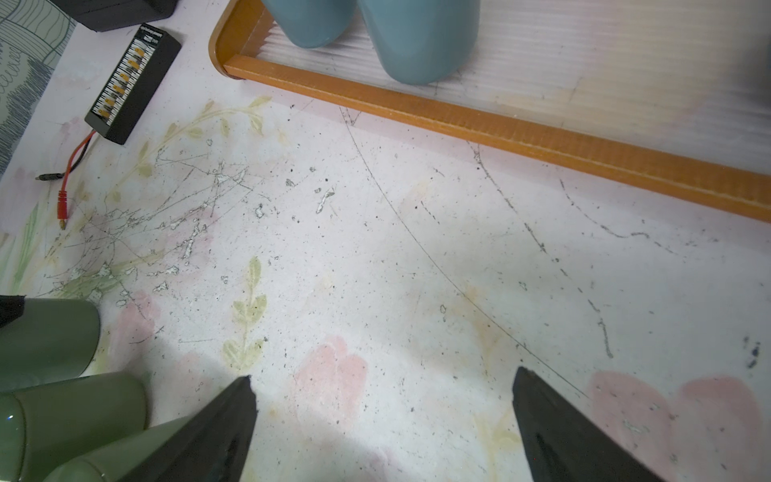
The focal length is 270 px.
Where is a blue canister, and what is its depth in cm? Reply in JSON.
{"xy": [421, 32], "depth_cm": 15.8}
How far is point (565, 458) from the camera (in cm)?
6.9
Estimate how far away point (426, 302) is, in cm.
18.4
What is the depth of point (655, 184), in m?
0.138
